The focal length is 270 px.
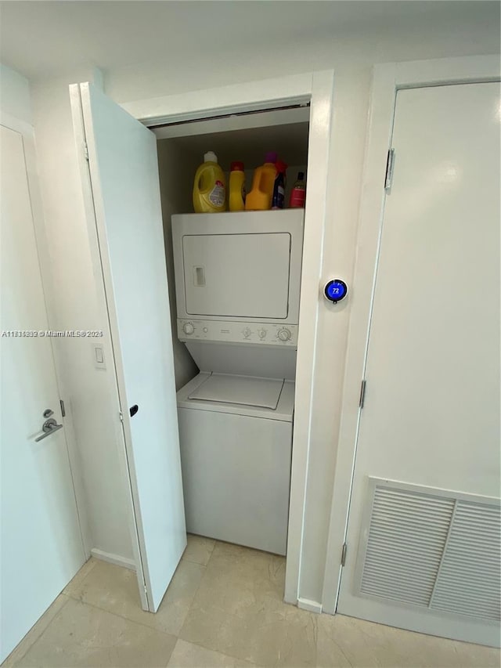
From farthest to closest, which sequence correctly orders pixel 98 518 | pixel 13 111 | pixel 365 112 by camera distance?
pixel 98 518, pixel 13 111, pixel 365 112

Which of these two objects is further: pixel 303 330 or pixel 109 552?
pixel 109 552

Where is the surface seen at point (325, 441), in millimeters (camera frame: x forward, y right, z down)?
(1213, 339, 486)

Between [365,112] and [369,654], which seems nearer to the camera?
[365,112]

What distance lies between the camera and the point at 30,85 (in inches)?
46.2

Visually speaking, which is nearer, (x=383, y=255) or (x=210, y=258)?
(x=383, y=255)

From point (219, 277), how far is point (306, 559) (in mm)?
1560

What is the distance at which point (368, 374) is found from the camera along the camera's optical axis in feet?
3.60

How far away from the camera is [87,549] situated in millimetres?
1698

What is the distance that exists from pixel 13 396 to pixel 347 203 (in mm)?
1643

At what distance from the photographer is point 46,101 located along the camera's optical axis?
3.83 ft

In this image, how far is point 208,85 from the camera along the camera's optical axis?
103 centimetres

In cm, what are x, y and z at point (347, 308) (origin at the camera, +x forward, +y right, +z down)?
(106, 39, -10)

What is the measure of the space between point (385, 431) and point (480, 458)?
1.22ft

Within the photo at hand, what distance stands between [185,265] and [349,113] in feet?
3.33

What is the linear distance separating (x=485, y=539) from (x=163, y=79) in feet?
7.65

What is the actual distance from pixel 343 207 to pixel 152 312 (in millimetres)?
915

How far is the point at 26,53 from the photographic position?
1019 mm

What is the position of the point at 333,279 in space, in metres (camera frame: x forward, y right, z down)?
(1.05, 0.33, -0.21)

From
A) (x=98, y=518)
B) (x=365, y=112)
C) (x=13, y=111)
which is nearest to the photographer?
(x=365, y=112)

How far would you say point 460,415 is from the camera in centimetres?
106

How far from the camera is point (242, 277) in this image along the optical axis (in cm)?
148

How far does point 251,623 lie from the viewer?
1.38m
